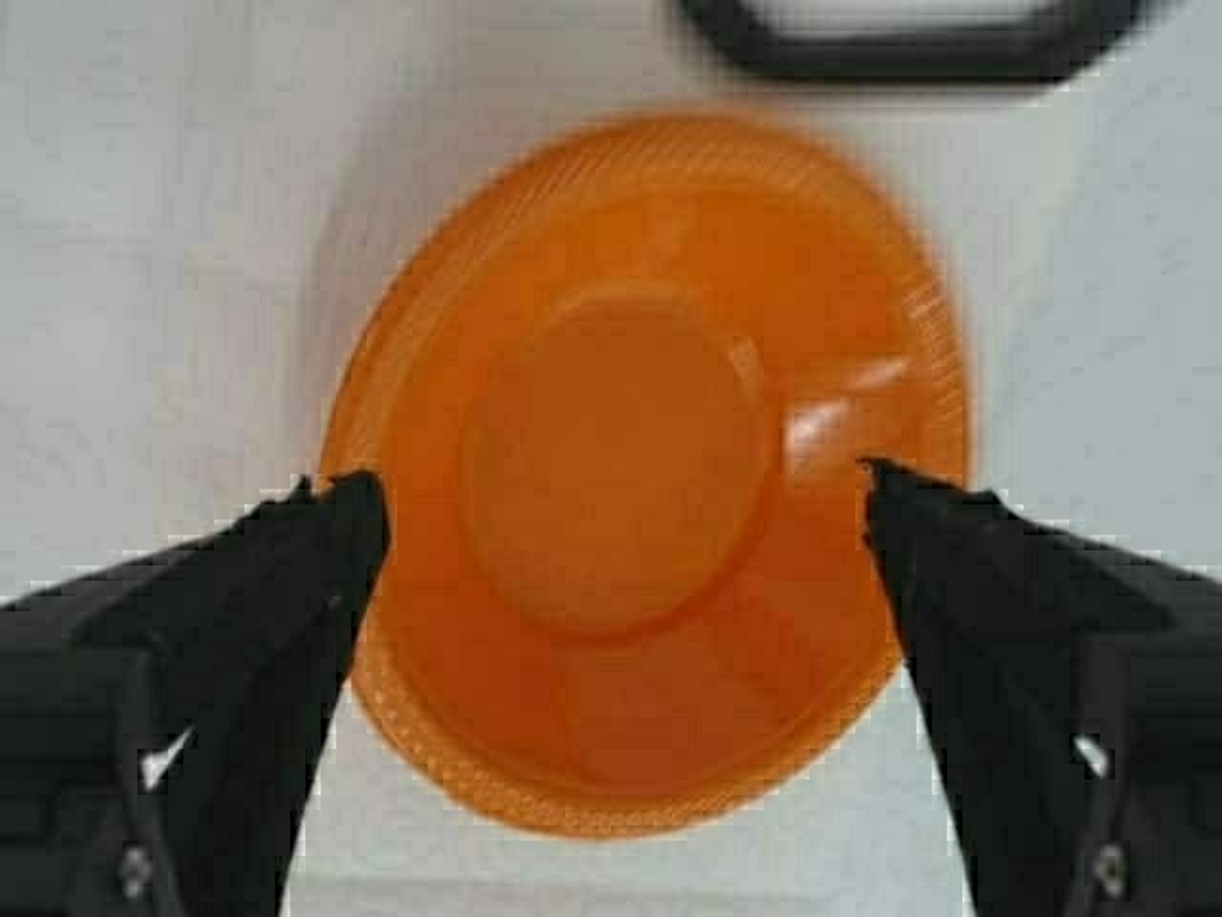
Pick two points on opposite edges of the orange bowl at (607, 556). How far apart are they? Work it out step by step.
Real size ≈ 18.1 cm
Opposite edges: (511, 821), (764, 125)
Size in pixels = √((764 − 511)² + (821 − 125)²) = 741 px
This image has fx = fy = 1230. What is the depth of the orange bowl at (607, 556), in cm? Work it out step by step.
Distance from the camera = focal length × real size ÷ size in pixels = 1230 × 18.1 ÷ 741 = 30.0 cm
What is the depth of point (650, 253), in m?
0.304
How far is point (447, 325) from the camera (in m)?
0.283
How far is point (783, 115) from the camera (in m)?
0.311
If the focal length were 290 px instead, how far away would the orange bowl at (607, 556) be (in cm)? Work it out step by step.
Distance from the camera = focal length × real size ÷ size in pixels = 290 × 18.1 ÷ 741 = 7.1 cm
